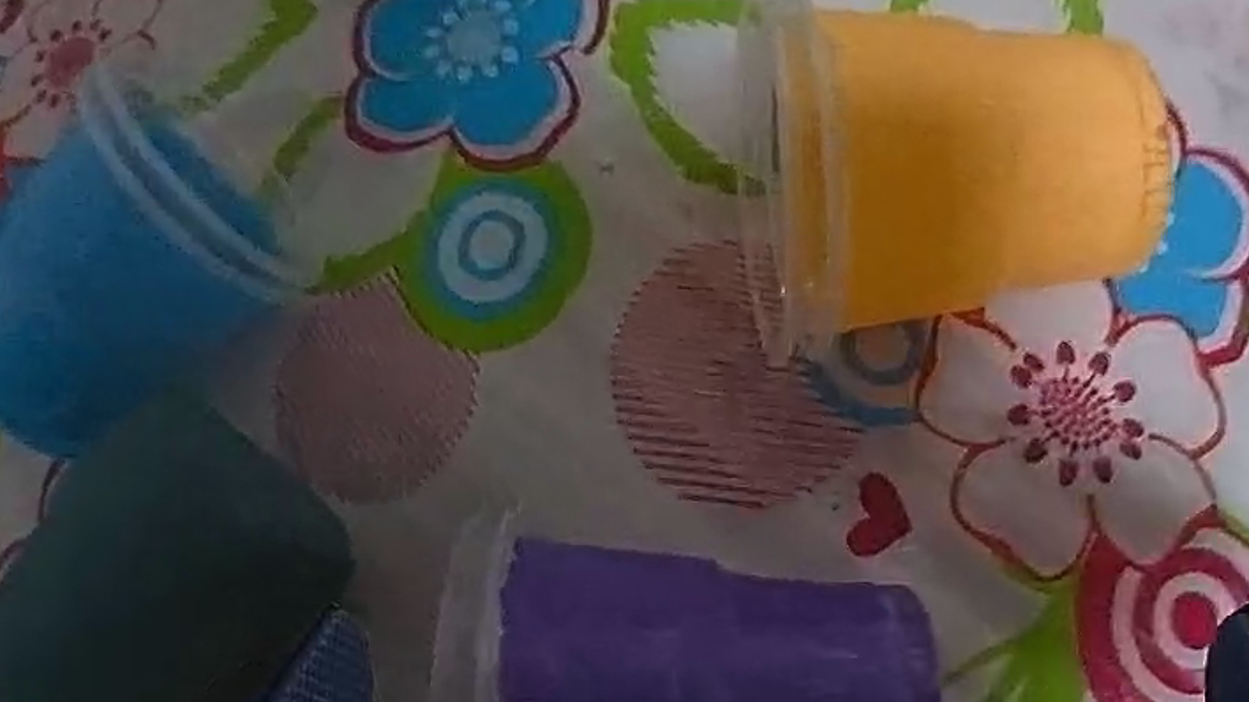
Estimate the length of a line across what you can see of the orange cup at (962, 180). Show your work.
Actual size ~ 5.7 cm
Opposite edges: (934, 16), (985, 306)
Apparent size = sqrt((985 - 934)**2 + (306 - 16)**2) = 294 px
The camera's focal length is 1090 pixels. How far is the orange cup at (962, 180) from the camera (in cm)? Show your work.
Depth = focal length * actual size / apparent size = 1090 * 5.7 / 294 = 21.1 cm
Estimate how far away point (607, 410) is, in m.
0.241
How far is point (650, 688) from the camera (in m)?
0.157
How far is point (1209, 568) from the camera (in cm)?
22.0
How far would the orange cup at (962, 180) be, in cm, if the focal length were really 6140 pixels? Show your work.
Depth = focal length * actual size / apparent size = 6140 * 5.7 / 294 = 119.0 cm
